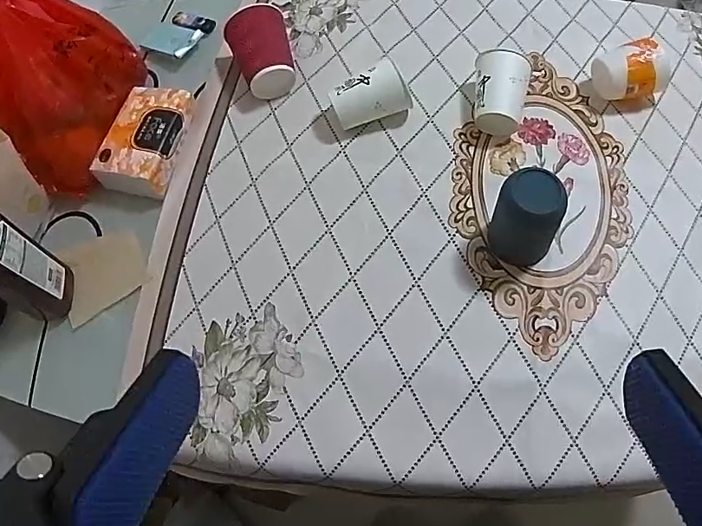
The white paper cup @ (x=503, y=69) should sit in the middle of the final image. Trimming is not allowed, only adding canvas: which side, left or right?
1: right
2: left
1: right
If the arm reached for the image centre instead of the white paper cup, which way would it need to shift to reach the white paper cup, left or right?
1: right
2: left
1: right
